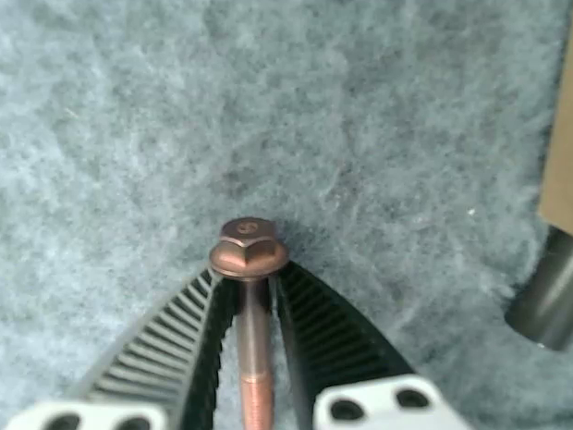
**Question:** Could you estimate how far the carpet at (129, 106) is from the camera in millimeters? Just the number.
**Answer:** 107

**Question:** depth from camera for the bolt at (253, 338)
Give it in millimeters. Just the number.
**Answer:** 116

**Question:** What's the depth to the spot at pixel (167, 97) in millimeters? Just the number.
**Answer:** 106

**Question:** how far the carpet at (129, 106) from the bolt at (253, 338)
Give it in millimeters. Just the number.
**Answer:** 70

